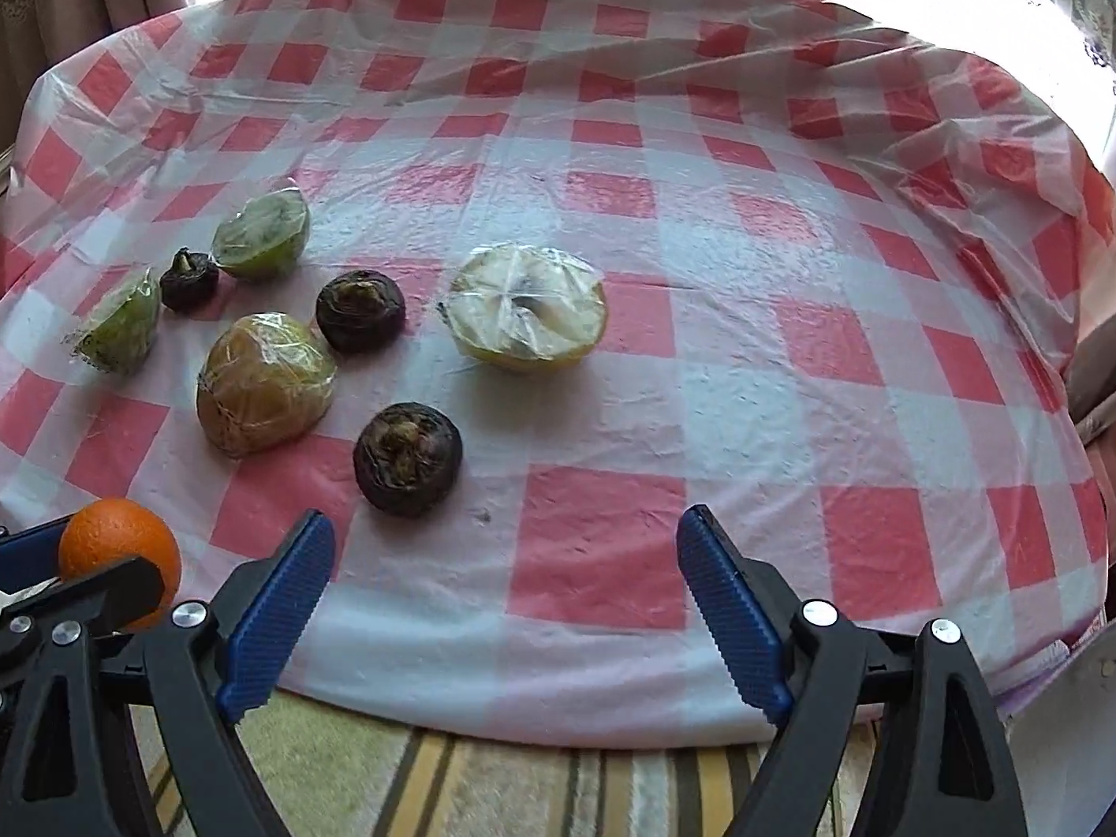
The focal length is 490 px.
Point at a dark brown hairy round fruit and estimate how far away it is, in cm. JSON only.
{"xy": [408, 456], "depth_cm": 14.8}
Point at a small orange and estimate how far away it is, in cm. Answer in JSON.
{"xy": [110, 531], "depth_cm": 10.2}
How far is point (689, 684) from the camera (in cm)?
11.8
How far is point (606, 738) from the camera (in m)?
0.112
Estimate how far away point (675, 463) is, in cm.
16.7
